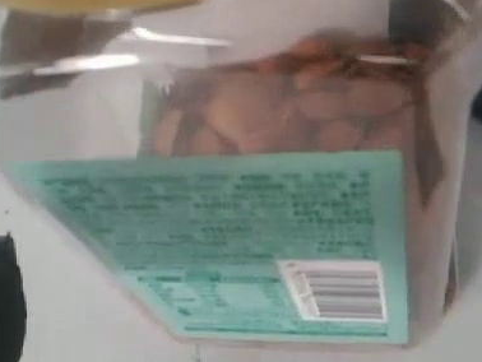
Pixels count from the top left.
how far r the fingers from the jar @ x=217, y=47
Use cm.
4.9cm
